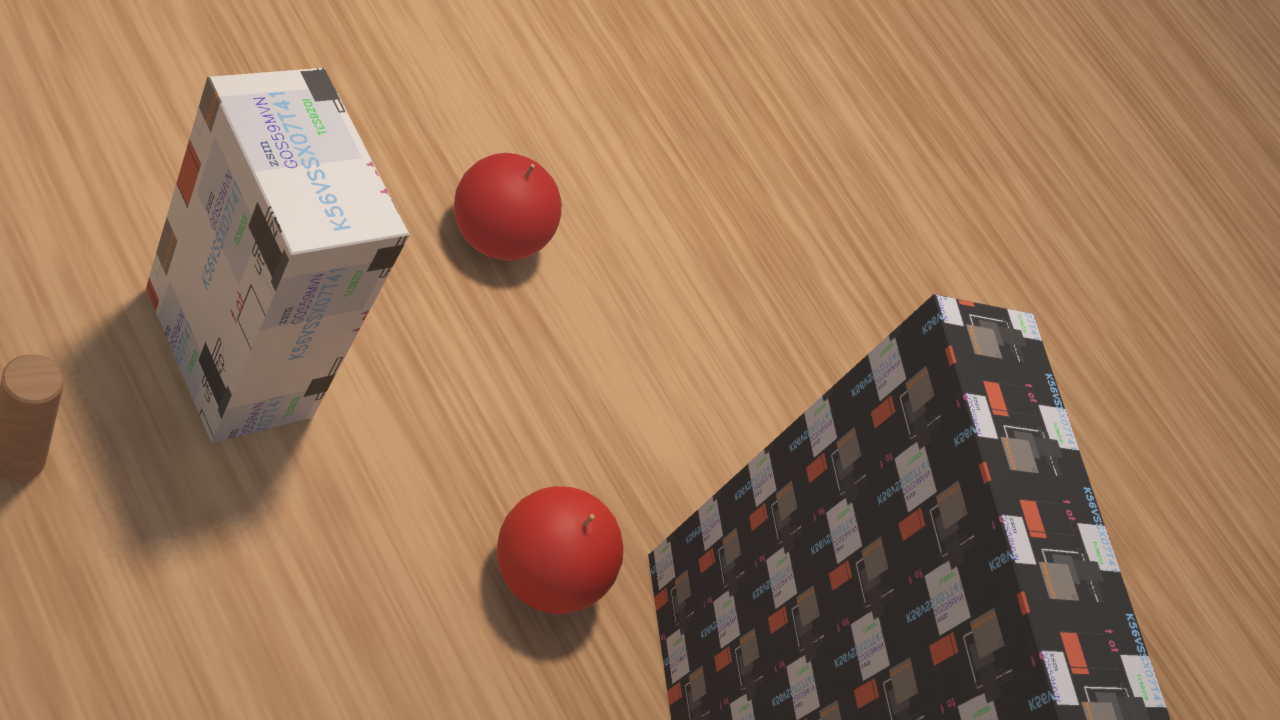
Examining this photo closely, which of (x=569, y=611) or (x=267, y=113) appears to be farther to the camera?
(x=569, y=611)

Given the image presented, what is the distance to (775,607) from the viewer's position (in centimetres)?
62.7

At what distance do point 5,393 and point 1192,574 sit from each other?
79.7cm

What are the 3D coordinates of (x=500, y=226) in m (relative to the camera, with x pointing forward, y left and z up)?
(0.775, 0.082, 0.079)

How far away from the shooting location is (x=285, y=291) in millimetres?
568

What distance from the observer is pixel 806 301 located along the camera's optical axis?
0.927 metres

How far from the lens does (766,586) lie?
636 mm

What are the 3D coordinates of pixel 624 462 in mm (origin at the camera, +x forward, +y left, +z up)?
(780, 9, -61)

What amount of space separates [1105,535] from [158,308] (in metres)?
0.478

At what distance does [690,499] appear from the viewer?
30.99 inches

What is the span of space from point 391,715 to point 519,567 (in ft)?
0.309

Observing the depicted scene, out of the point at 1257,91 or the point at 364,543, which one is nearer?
the point at 364,543

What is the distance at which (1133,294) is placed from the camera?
1117 millimetres

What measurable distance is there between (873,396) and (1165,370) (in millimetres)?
599

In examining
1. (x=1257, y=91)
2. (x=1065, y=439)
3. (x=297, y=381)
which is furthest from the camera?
(x=1257, y=91)

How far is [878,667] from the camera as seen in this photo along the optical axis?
1.808 feet

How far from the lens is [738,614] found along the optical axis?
2.151 ft
